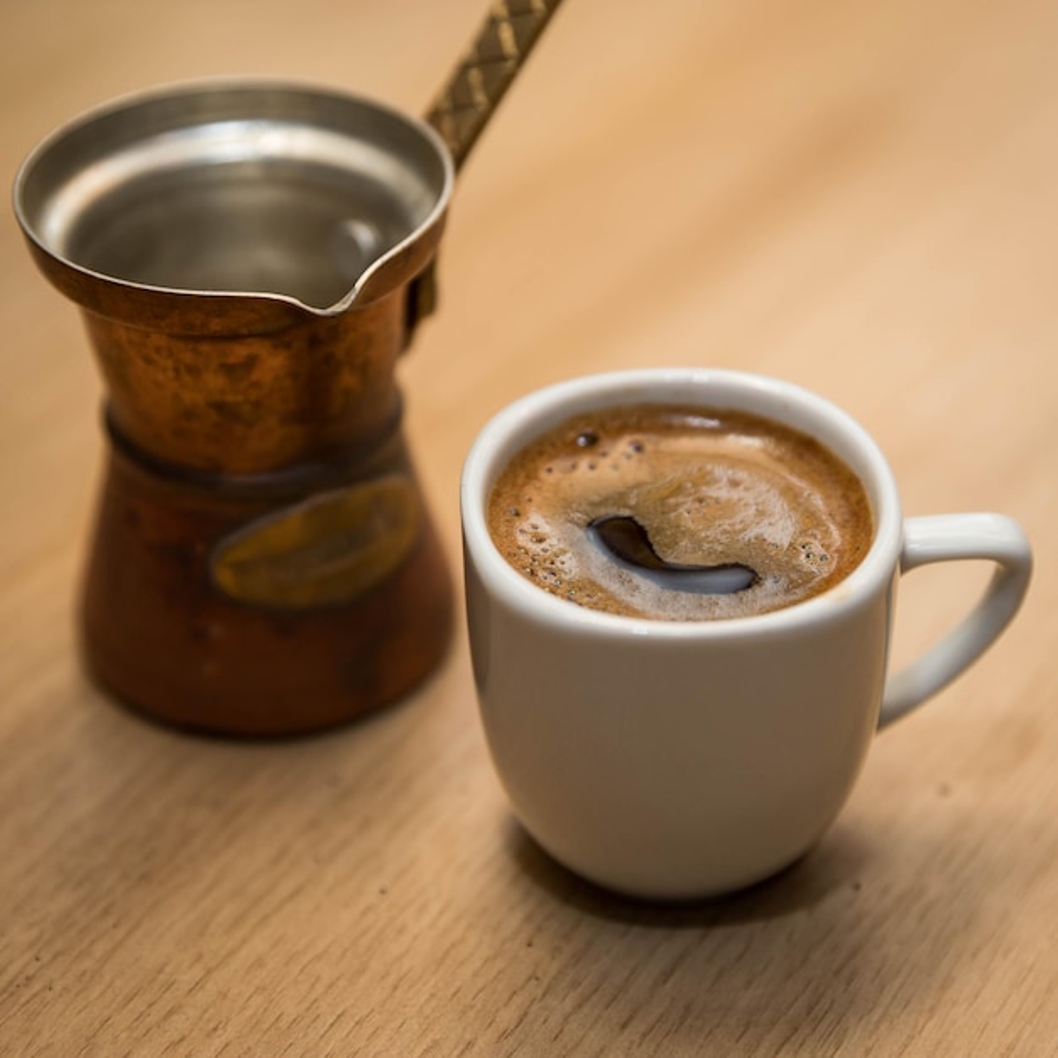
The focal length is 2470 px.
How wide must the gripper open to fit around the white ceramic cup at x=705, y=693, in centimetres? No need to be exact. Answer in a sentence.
Measured across, the white ceramic cup at x=705, y=693 comes to 7 cm.
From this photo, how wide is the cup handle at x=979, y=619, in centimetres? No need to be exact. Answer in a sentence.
The cup handle at x=979, y=619 has a width of 2 cm.
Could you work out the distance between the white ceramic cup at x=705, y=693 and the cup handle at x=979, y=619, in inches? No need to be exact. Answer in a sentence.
From the white ceramic cup at x=705, y=693 to the cup handle at x=979, y=619 it is 2 in.
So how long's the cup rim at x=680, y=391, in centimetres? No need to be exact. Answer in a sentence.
Physically, the cup rim at x=680, y=391 is about 6 cm in length.
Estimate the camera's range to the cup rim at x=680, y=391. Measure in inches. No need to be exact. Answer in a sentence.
In this image, the depth of the cup rim at x=680, y=391 is roughly 15 in.
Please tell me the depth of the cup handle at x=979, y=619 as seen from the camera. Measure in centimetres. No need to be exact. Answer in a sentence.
The range from the camera to the cup handle at x=979, y=619 is 37 cm.
